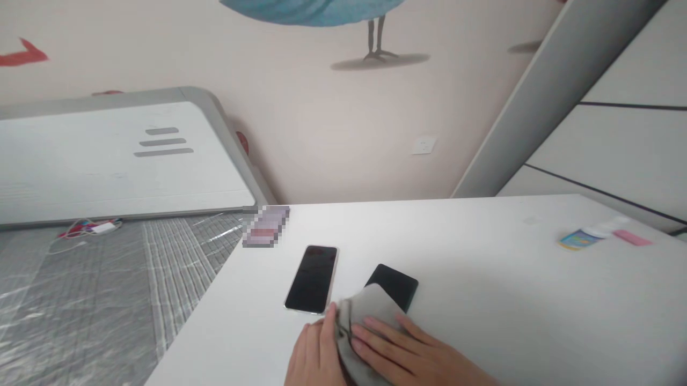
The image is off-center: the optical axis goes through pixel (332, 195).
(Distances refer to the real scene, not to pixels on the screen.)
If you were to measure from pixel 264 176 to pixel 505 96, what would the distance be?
1222mm

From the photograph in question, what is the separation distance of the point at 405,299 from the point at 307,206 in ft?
1.229

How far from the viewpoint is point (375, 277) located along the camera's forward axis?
0.305 metres

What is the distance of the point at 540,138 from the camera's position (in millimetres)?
566

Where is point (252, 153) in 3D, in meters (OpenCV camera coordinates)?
(-0.346, -0.242, 0.737)

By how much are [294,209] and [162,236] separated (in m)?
0.662

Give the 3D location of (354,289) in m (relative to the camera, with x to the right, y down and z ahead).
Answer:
(0.038, 0.223, 0.305)

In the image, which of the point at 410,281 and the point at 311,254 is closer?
the point at 410,281

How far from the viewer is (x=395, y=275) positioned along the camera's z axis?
12.08 inches

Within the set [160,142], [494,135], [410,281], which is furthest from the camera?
[494,135]

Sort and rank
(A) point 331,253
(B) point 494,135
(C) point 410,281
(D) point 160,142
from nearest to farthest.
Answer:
1. (C) point 410,281
2. (A) point 331,253
3. (D) point 160,142
4. (B) point 494,135

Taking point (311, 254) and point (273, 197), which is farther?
point (273, 197)

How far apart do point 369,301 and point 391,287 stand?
0.151ft

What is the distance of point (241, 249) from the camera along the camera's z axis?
15.85 inches

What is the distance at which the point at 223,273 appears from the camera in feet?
1.145

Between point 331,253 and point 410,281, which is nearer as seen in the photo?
point 410,281

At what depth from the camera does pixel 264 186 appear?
804 millimetres

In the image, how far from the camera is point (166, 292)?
1.660 feet

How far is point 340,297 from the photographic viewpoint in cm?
29.7

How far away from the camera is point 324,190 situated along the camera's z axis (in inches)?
31.94

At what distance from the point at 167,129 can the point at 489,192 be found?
1.296 metres

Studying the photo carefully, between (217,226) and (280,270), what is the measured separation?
57.4 cm

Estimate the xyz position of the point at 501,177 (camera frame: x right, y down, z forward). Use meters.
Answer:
(0.712, -0.104, 0.720)
